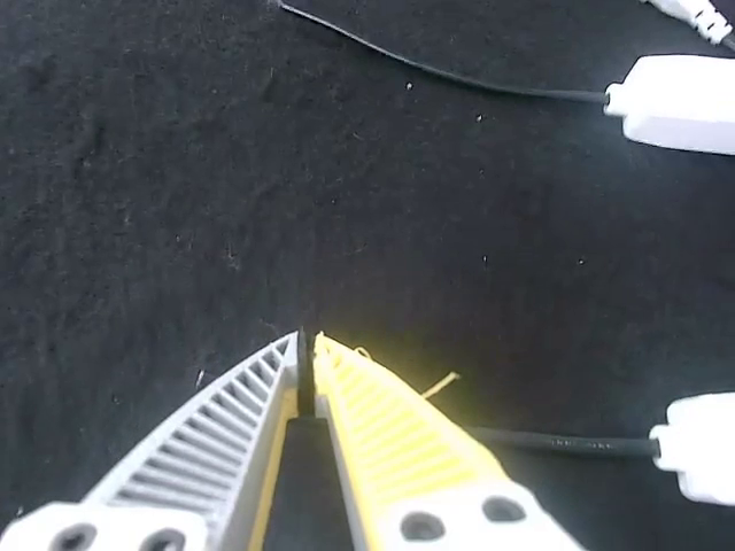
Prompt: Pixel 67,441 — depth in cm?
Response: It's roughly 14.3 cm from the lens.

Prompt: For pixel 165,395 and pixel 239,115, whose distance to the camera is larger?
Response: Pixel 239,115 lies farther out.

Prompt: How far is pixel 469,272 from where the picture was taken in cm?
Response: About 17.1 cm.

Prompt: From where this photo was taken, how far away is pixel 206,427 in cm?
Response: Approximately 9.5 cm.

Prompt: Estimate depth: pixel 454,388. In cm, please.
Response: Somewhere near 15.5 cm.

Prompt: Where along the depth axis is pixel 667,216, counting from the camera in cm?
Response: It's 18.6 cm away.

